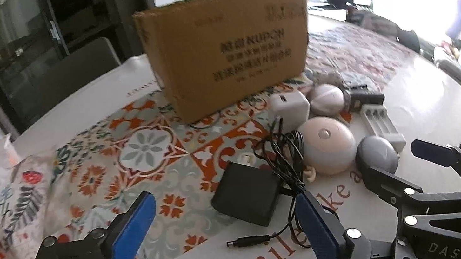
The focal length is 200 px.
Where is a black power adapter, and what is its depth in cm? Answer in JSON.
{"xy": [246, 195], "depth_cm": 15.6}
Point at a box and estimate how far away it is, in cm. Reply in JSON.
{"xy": [214, 49], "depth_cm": 20.7}
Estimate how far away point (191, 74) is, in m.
0.214
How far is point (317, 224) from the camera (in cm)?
8.1
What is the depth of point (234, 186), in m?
0.162
